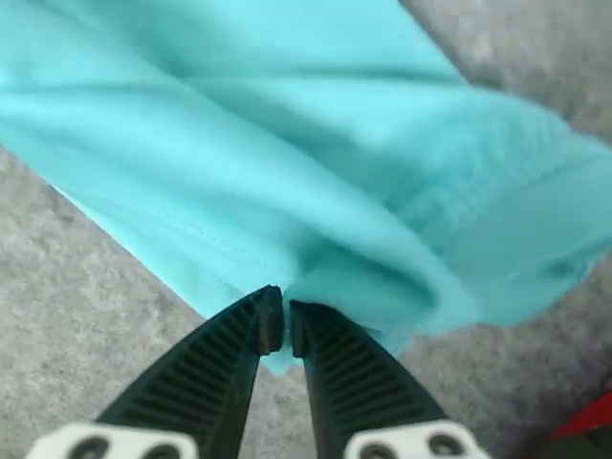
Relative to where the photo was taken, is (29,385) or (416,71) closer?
(416,71)

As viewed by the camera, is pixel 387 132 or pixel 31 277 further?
pixel 31 277

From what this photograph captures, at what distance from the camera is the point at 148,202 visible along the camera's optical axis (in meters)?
0.133

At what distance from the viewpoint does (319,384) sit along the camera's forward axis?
0.313ft

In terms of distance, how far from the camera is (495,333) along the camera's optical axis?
0.171m

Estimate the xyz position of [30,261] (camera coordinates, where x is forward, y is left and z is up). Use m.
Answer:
(0.155, 0.102, -0.011)

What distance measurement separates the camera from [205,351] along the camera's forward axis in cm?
9.8

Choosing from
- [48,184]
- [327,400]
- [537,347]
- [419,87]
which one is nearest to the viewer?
[327,400]

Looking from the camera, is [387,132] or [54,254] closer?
[387,132]

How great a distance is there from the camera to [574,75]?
0.135 meters

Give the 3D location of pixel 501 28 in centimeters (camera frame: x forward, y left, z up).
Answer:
(12.9, -5.6, 6.0)

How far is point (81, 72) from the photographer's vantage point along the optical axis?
12.1 cm

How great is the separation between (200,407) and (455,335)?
0.117m

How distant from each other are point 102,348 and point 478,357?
150mm

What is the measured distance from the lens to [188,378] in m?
0.091

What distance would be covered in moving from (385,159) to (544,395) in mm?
128

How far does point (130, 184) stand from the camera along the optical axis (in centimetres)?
13.0

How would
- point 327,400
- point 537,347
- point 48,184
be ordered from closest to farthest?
point 327,400, point 48,184, point 537,347

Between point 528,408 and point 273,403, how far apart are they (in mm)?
109

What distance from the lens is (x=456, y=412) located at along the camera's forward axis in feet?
0.610

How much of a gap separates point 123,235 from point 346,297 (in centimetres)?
8.0

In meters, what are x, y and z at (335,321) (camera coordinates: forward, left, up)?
(0.116, -0.005, -0.025)

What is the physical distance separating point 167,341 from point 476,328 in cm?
12.1
